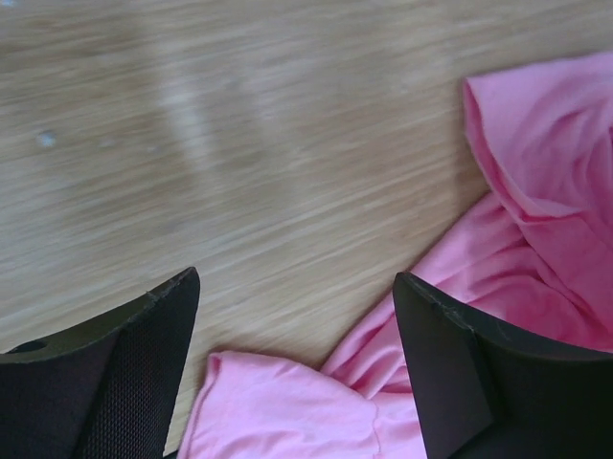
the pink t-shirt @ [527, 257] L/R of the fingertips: right
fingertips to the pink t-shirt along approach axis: 10 centimetres
